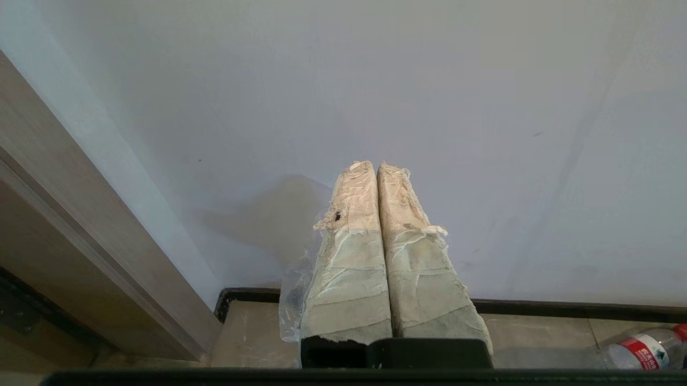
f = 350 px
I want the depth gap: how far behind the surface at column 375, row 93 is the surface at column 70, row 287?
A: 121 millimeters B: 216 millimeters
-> A
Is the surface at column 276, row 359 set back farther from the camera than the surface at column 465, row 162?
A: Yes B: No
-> A
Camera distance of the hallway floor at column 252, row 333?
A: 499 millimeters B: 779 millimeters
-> B
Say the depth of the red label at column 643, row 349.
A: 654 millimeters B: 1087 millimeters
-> A
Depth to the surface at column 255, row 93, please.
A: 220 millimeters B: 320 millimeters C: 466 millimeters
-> C
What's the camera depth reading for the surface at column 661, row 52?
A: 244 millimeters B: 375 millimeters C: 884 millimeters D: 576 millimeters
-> B
